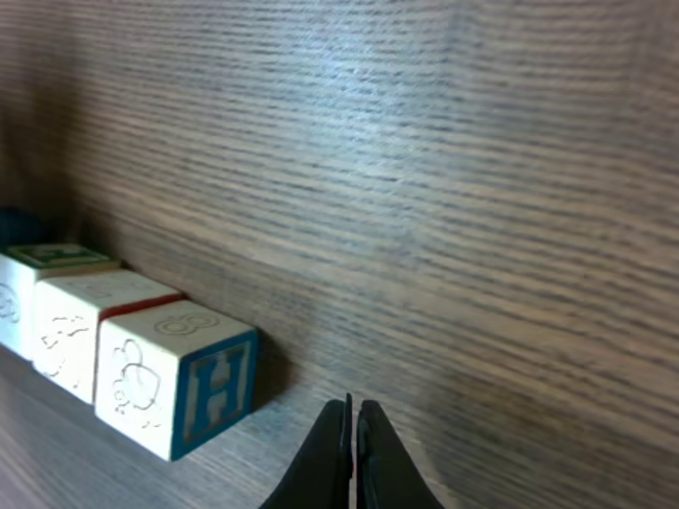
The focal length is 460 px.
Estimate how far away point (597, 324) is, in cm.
9.2
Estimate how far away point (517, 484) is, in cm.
10.3
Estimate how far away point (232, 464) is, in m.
0.14
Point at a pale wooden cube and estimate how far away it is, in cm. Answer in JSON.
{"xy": [177, 355], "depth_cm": 10.9}
